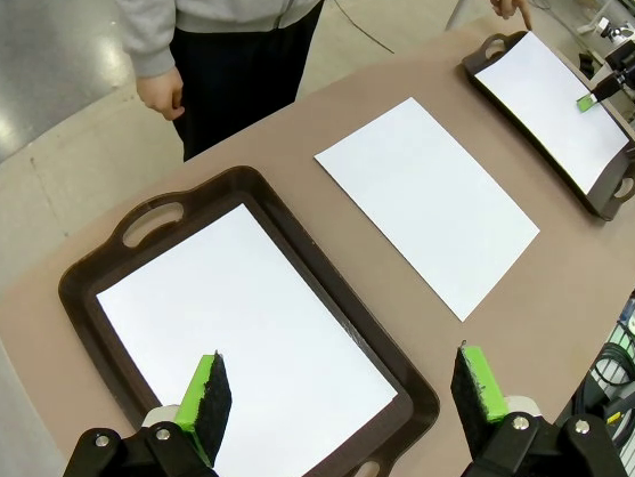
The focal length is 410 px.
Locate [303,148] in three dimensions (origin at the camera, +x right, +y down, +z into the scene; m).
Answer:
(-0.019, -0.123, 0.559)

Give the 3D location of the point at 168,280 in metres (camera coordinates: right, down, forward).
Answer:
(-0.174, 0.049, 0.457)

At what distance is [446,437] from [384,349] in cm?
13.8

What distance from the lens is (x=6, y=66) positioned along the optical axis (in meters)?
1.555

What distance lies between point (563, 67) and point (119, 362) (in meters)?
0.964

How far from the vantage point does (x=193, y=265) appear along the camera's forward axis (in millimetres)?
469

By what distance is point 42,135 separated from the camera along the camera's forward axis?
144.5cm

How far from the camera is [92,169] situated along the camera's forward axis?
142.9cm

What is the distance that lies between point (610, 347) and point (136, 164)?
1.604 m

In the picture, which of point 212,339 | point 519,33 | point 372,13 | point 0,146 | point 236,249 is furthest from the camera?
point 372,13

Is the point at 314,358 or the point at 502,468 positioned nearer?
the point at 502,468

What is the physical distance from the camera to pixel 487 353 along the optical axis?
1.611 feet

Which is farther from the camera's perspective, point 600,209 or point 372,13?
point 372,13

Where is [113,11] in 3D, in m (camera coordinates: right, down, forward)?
(-1.112, -1.211, 1.794)

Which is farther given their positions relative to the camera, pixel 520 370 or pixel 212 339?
pixel 520 370

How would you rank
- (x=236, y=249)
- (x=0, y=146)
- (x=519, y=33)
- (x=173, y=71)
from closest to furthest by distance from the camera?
(x=236, y=249), (x=173, y=71), (x=519, y=33), (x=0, y=146)

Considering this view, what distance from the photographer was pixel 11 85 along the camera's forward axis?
4.973 feet

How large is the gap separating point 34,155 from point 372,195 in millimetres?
1540

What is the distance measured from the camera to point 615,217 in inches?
24.62

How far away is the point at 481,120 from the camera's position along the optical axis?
2.106ft

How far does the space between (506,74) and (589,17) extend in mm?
3324

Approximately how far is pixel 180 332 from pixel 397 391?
25.7 centimetres

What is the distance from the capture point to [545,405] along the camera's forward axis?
0.474 meters
